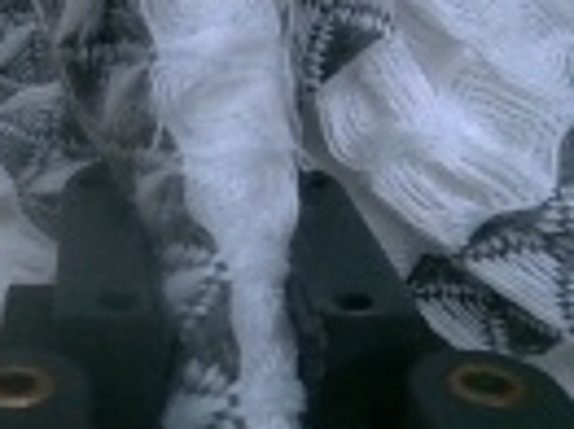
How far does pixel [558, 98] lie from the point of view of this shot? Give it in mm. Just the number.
84

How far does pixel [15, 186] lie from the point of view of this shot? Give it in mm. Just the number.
94

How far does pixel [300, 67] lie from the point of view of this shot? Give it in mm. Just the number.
84

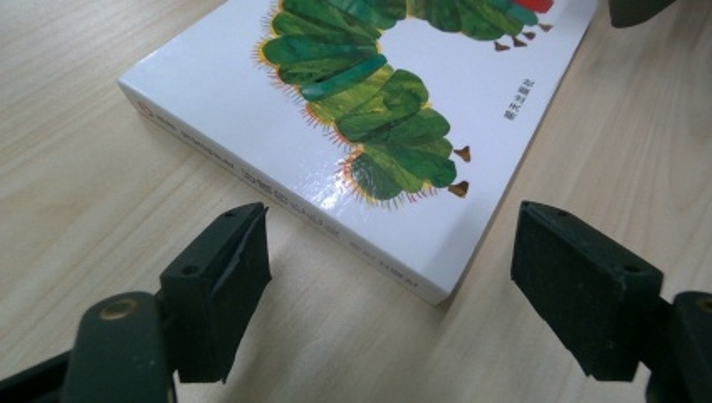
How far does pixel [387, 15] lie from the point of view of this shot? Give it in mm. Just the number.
153

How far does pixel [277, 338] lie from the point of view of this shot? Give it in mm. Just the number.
105

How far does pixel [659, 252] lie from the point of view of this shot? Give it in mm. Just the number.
132

